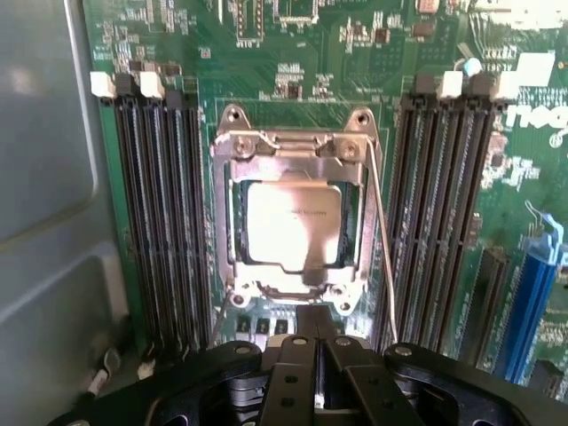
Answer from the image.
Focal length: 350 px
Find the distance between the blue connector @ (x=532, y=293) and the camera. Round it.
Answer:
About 16 cm
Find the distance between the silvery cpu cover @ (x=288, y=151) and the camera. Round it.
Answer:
About 15 cm
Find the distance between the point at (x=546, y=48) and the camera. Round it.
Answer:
About 13 cm
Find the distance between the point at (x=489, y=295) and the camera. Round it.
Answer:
About 16 cm
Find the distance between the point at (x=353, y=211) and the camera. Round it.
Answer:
About 16 cm
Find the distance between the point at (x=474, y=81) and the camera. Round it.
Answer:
About 12 cm
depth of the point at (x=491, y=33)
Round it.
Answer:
About 13 cm
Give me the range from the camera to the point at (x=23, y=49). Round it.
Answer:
About 12 cm
